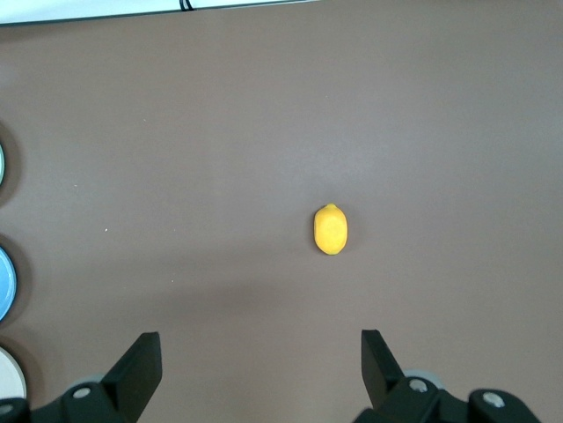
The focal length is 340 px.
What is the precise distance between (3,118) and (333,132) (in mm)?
626

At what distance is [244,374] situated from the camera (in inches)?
25.95

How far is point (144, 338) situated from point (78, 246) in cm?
61.2

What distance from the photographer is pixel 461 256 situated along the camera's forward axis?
2.112 ft

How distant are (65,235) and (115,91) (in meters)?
0.29

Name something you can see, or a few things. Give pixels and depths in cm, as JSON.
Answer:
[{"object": "lemon", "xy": [332, 229], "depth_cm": 59.5}]

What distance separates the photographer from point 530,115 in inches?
24.76

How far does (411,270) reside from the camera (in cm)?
64.6

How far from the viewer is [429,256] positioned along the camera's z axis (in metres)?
0.65

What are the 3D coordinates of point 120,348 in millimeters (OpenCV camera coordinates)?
(-319, 264, 659)

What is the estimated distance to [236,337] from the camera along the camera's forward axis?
2.152 ft

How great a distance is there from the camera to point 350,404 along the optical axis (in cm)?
66.1

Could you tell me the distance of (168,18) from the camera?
627 mm

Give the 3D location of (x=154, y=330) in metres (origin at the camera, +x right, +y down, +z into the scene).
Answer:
(-0.251, 0.229, 0.657)

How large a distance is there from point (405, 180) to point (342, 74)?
0.23 metres
